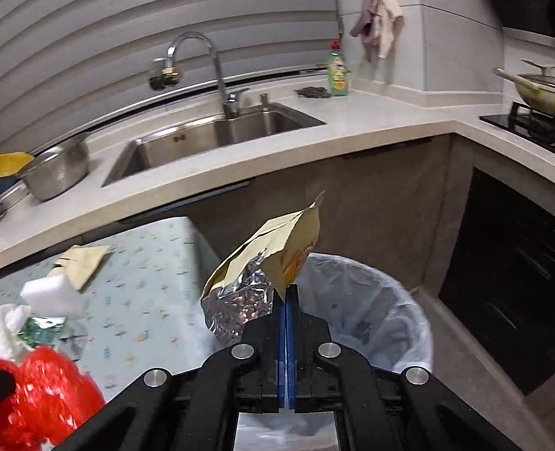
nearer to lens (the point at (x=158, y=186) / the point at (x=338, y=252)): the point at (x=158, y=186)
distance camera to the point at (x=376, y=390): 0.061m
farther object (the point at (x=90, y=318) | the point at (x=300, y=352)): the point at (x=90, y=318)
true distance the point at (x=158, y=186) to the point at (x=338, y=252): 0.515m
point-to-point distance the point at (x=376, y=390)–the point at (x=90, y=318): 0.414m
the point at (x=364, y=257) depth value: 0.836m
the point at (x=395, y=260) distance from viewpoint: 0.906m
